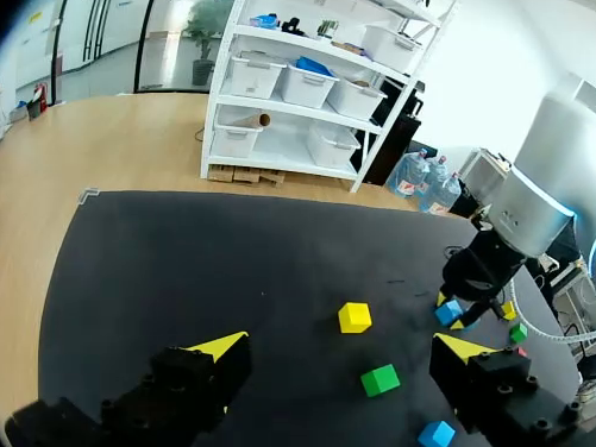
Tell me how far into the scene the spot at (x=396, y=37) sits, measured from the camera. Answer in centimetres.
104.6 centimetres.
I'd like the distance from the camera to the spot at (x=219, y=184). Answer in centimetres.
157.9 centimetres.
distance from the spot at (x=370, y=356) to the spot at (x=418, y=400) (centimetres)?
9.4 centimetres.
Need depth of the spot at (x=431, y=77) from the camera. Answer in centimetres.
174.4 centimetres.
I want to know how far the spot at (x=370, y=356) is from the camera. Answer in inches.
11.0 inches.
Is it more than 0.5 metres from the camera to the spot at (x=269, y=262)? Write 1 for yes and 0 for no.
0
